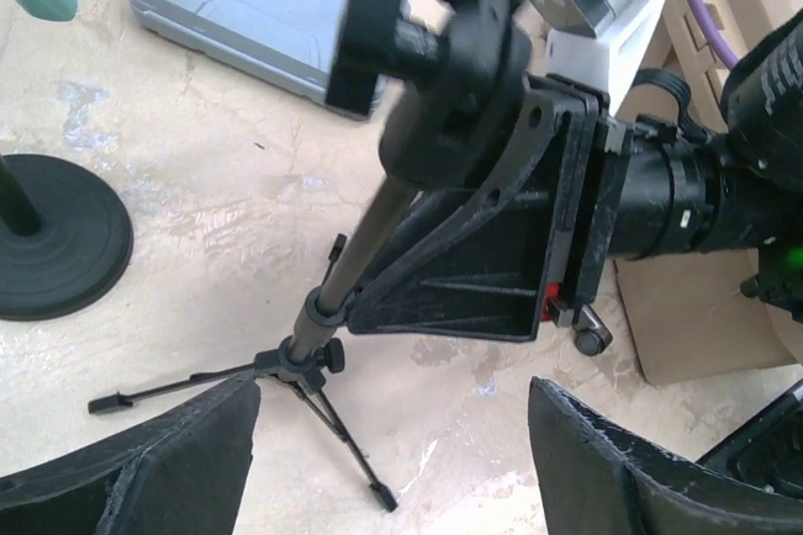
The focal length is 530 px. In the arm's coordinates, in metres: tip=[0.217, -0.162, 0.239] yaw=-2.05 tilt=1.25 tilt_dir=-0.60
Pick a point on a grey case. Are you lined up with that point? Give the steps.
Grey case: pixel (270, 37)
Where the gripper would land if lowered vertically: (291, 462)
Gap right in the picture ≈ -0.051 m
Gap up in the picture ≈ 0.297 m
Picture right, in the arm's axes = (cos(yaw), sin(yaw)) = (cos(-2.05), sin(-2.05)) = (-0.461, -0.887)
Picture up, in the arm's axes = (-sin(yaw), cos(yaw)) = (0.887, -0.461)
Move = gap right * picture right + gap up * picture up = -0.051 * (-0.461, -0.887) + 0.297 * (0.887, -0.461) = (0.287, -0.092) m
Target = tip + move = (0.217, -0.162) + (0.287, -0.092) = (0.504, -0.254) m
Distance to move = sqrt(0.287^2 + (-0.092)^2) = 0.301 m
Lined up (within 0.02 m)? 0.301 >= 0.02, so no
